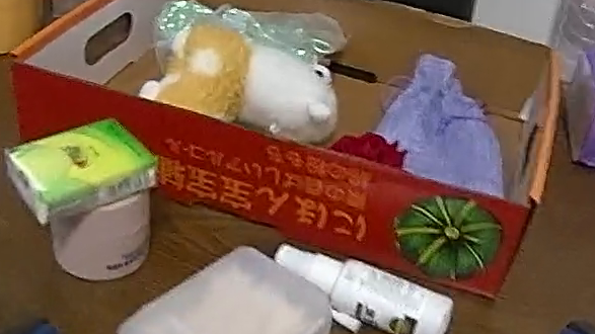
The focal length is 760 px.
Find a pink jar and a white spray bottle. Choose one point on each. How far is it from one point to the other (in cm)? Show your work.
Pink jar: at (101, 238), depth ≈ 38.2 cm
White spray bottle: at (370, 294), depth ≈ 38.4 cm
Difference across the image ≈ 14.2 cm
Depth difference = 38.4 - 38.2 = 0.2 cm
Distance = √(difference across the image² + depth difference²) = √(14.2² + 0.2²) = 14.2 cm
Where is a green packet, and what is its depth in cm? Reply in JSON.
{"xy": [77, 166], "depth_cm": 36.7}
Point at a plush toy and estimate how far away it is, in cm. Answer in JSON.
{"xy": [247, 81], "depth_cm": 49.6}
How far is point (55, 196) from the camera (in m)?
0.348
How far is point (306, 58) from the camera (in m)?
0.550
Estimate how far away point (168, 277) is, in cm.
41.0
